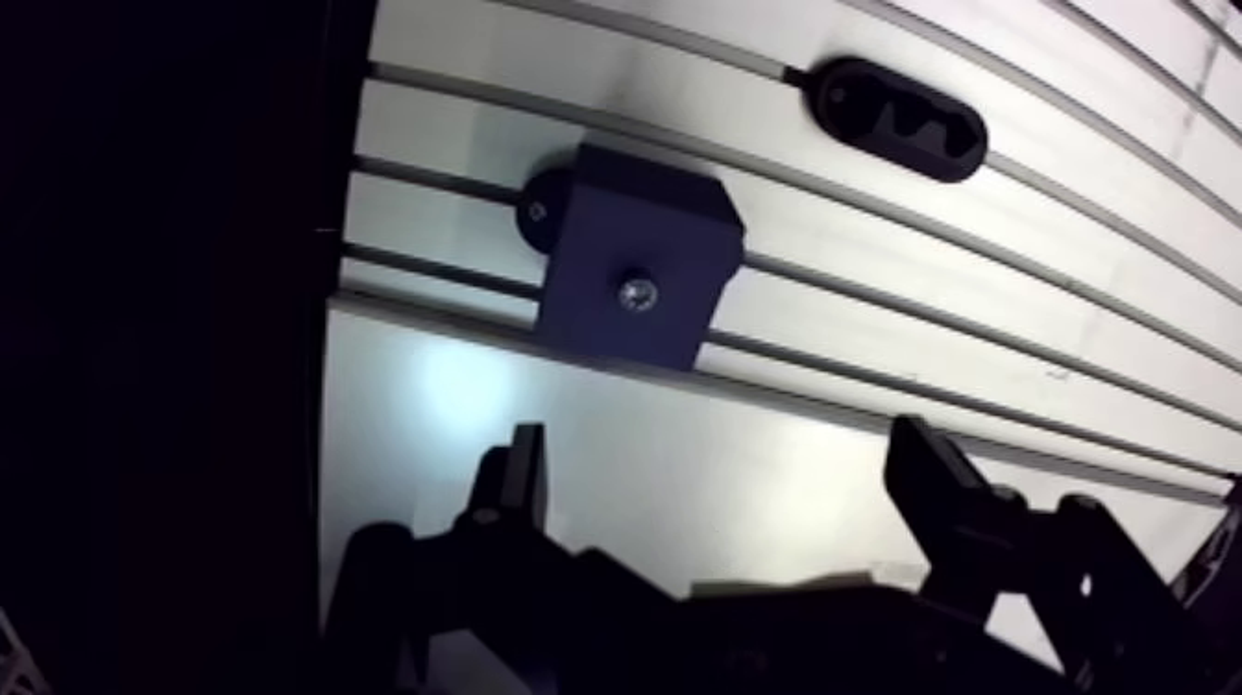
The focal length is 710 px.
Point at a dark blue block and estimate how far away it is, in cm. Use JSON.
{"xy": [638, 259], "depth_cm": 29.7}
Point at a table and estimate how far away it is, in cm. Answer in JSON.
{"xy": [1035, 352], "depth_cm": 40.6}
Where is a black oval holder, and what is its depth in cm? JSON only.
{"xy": [902, 115], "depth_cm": 30.4}
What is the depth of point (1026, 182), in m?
0.348
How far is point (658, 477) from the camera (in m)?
0.439
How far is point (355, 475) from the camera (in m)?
0.438
